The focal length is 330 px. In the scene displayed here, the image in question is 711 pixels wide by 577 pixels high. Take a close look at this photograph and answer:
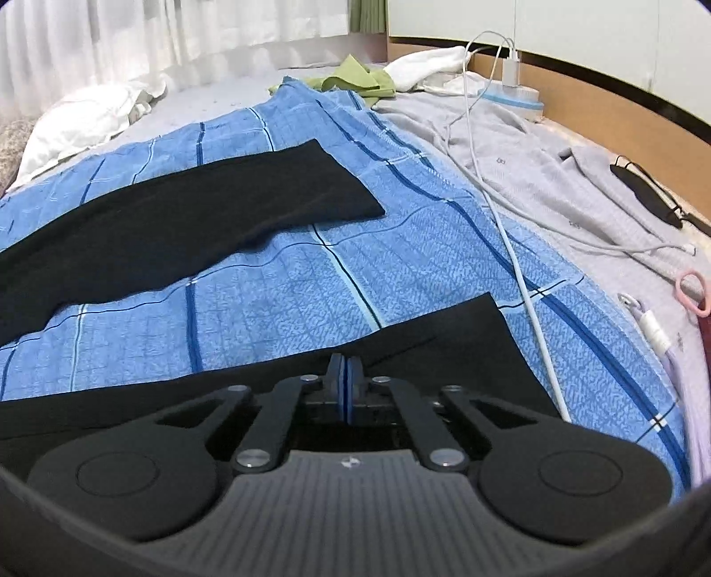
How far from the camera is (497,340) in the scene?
16.1cm

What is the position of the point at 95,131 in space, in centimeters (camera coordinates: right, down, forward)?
(-78.0, -45.3, 70.5)

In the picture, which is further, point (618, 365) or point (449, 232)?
point (449, 232)

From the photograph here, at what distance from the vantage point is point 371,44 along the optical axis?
1.291 meters

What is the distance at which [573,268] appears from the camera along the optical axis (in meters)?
0.191

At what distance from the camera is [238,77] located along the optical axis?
1239 millimetres

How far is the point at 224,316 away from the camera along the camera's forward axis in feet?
0.622

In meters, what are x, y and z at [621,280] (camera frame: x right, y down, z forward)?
(0.205, 0.000, 0.192)

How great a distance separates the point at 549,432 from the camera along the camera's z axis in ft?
0.186

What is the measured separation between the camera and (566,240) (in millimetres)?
223

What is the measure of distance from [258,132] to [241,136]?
26 mm

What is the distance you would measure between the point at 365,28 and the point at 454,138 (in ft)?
4.089

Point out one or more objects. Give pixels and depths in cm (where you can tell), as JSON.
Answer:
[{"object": "grey garment", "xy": [556, 178], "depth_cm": 29.9}, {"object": "white cable", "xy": [510, 250]}]

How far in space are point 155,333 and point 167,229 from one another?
0.424ft

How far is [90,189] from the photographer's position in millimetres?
379

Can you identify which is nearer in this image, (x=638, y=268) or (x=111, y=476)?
(x=111, y=476)

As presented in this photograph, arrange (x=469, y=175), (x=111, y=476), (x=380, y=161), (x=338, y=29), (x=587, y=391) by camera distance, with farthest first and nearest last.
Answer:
(x=338, y=29), (x=380, y=161), (x=469, y=175), (x=587, y=391), (x=111, y=476)

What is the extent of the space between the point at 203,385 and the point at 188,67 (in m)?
1.581
